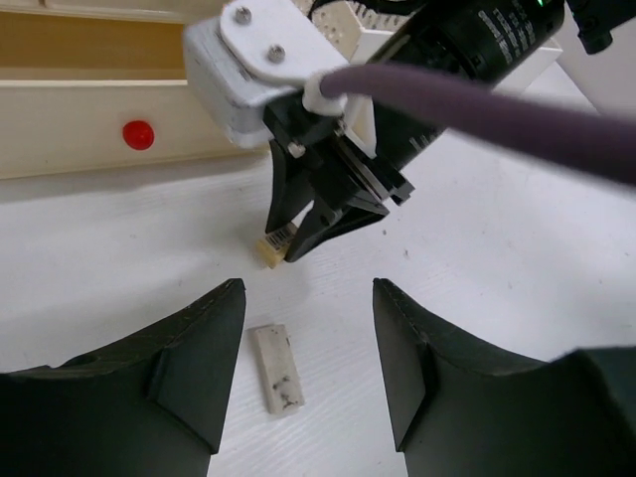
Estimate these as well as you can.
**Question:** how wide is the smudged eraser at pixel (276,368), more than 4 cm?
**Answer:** No.

